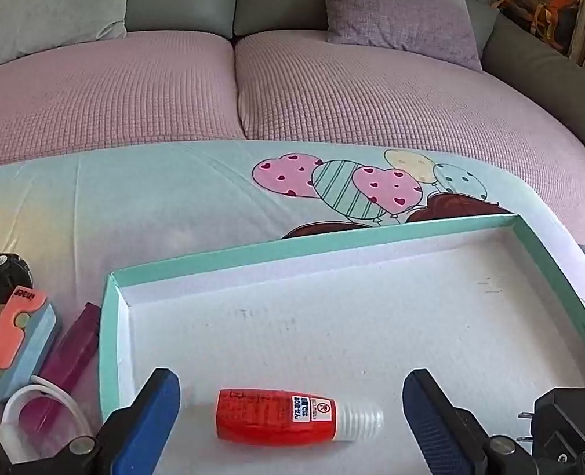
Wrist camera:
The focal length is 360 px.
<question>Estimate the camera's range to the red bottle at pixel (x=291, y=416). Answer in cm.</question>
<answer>13.4</answer>
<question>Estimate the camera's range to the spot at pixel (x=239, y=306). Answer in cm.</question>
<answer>19.2</answer>
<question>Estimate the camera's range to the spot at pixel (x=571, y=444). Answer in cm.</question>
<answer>9.7</answer>
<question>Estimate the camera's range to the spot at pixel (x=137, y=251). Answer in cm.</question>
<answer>21.4</answer>
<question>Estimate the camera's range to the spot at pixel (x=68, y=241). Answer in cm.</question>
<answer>21.2</answer>
